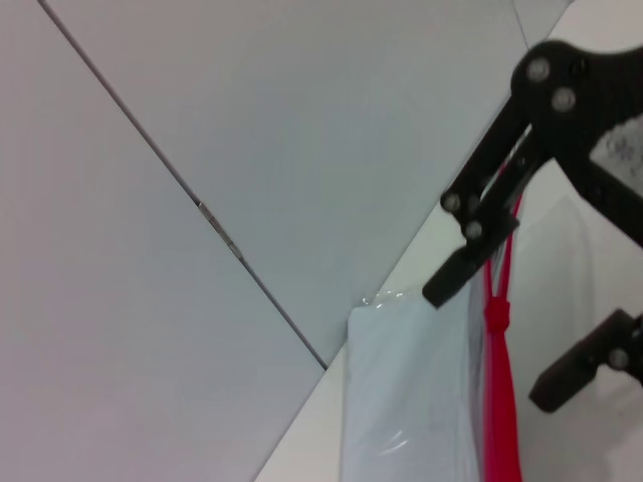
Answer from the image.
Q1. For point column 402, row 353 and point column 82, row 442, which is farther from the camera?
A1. Looks like point column 402, row 353.

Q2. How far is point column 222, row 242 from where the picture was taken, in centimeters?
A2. I'd estimate 39.7 centimetres.

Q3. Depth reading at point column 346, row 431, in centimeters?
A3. Close to 41.8 centimetres.

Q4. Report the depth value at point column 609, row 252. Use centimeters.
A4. Somewhere near 41.6 centimetres.

